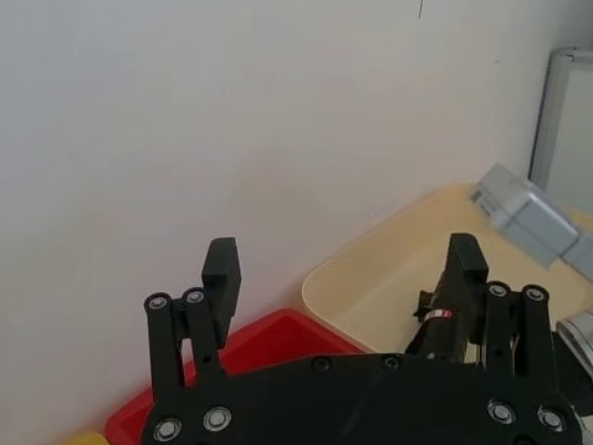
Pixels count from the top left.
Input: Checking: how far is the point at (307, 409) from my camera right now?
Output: Approx. 4.2 in
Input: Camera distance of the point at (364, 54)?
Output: Approx. 18.5 in
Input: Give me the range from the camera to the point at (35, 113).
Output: Approx. 10.8 in
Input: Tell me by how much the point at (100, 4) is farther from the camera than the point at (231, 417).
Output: Approx. 6.8 in
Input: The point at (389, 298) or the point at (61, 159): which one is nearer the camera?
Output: The point at (61, 159)
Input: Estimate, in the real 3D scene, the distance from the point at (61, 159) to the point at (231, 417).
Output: Approx. 9.2 in
